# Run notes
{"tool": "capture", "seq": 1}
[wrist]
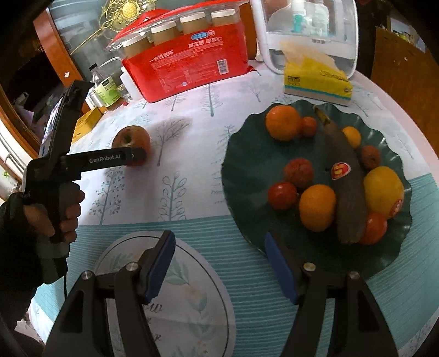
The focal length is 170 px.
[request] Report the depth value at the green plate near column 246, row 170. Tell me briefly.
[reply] Depth: 17.9 cm.
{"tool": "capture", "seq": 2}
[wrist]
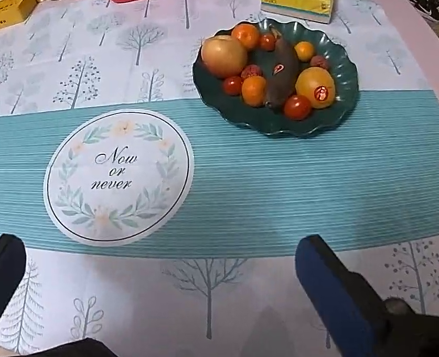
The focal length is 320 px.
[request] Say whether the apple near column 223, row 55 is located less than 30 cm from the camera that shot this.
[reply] No.
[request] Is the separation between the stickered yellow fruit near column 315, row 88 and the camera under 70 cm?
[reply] Yes.
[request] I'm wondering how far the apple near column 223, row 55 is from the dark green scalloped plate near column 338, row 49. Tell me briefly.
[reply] approx 19.0 cm
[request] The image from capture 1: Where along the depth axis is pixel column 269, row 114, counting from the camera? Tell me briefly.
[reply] That's 18.1 cm.
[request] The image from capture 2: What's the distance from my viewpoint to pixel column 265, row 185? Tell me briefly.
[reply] 37.0 cm from the camera.
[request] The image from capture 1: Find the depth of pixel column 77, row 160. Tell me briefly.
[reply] It's 11.2 cm away.
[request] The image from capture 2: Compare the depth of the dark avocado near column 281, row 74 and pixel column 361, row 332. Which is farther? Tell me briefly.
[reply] Farther: the dark avocado near column 281, row 74
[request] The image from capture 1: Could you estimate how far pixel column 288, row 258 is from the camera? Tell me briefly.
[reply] 8.1 cm from the camera.
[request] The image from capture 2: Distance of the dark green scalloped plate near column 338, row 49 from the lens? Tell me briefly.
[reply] The dark green scalloped plate near column 338, row 49 sits about 44.6 cm away.
